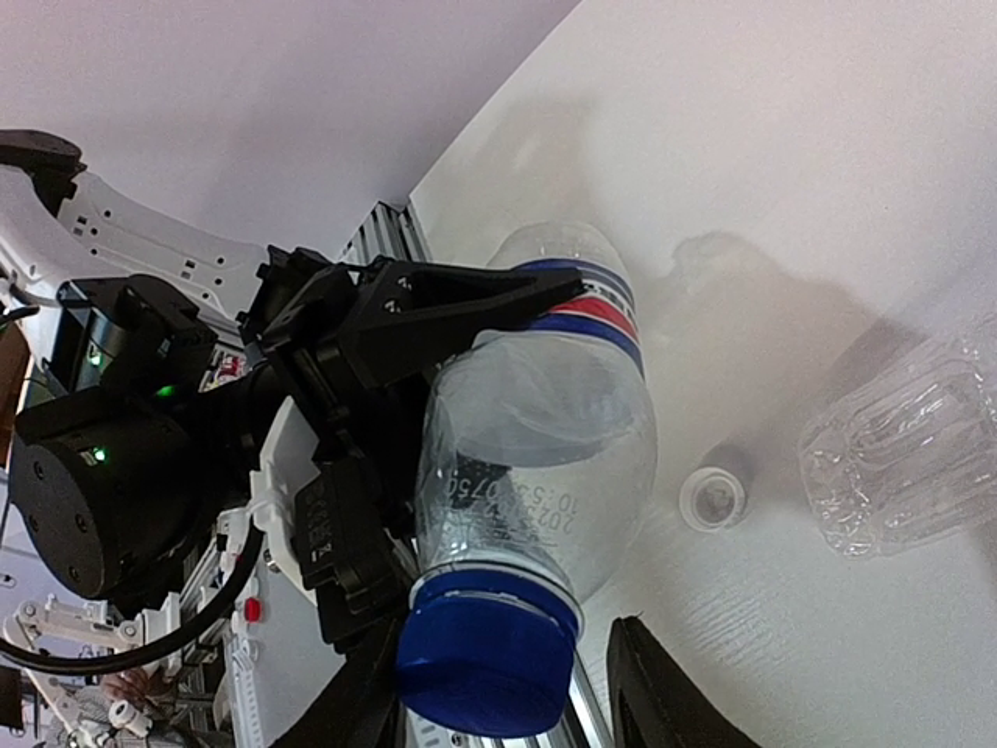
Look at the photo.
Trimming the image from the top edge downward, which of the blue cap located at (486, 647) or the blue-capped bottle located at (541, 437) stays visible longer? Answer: the blue cap
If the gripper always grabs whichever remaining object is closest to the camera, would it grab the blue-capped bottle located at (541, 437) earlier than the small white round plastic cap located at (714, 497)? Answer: yes
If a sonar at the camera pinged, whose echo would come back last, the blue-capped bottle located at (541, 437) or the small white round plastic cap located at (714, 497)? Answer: the small white round plastic cap
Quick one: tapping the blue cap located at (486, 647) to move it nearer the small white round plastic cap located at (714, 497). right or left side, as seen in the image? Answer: left
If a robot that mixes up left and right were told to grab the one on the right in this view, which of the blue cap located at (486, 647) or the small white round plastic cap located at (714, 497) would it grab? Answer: the blue cap
